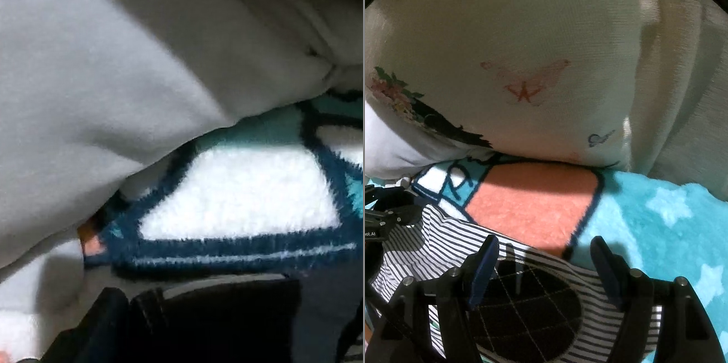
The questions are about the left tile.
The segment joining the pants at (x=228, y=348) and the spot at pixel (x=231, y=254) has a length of 3.9 centimeters.
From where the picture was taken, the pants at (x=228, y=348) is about 11.0 centimeters away.
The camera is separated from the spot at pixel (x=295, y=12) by 12.1 centimeters.
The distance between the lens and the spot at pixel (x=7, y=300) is 13.5 centimeters.
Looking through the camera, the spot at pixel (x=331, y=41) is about 13.4 centimeters away.
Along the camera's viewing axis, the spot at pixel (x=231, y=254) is 13.8 centimeters out.
